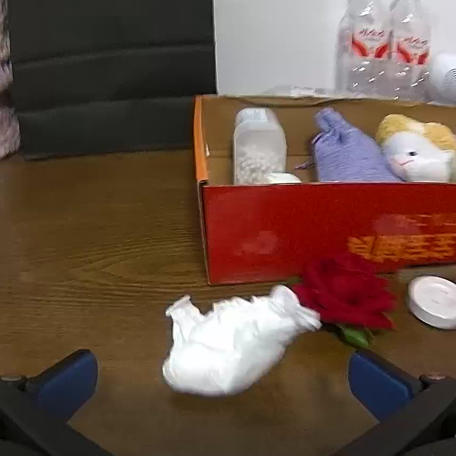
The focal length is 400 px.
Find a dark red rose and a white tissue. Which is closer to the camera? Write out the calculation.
Dark red rose: at (343, 288), depth: about 20.3 cm
White tissue: at (221, 350), depth: about 17.3 cm
Compare the depths: 17.3 < 20.3
Answer: white tissue
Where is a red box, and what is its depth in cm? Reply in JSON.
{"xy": [260, 232], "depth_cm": 22.7}
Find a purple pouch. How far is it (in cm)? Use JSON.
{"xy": [346, 153], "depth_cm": 33.3}
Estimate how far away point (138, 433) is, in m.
0.17
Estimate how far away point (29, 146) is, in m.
0.46
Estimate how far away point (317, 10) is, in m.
0.48
